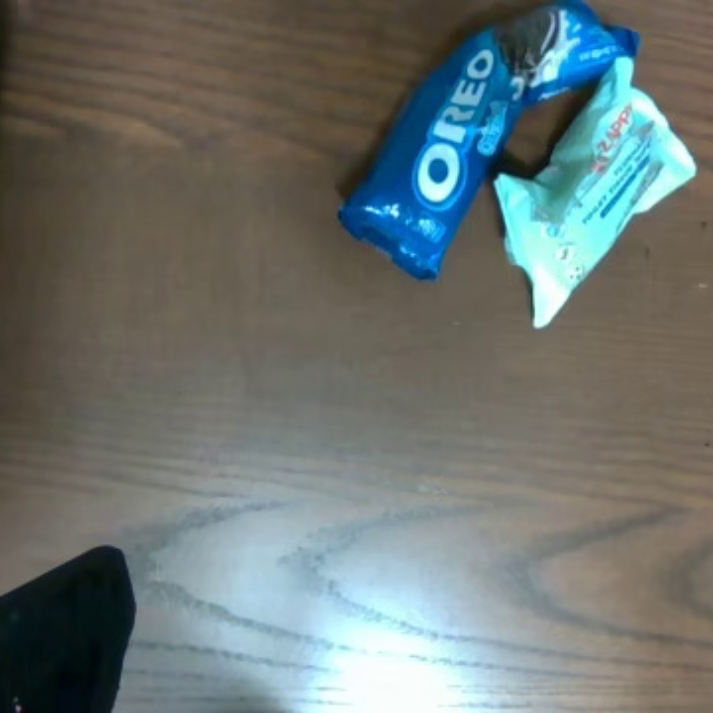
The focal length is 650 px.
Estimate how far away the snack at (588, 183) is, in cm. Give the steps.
True size ≈ 10.3 cm
Endpoints: (512, 260), (659, 113)
Size in pixels = √((659 − 512)² + (260 − 113)²) = 208 px
Depth = focal length × true size / size in pixels = 650 × 10.3 / 208 = 32.2 cm
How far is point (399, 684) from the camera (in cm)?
34.5
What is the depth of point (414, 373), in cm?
34.7
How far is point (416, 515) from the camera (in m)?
0.35
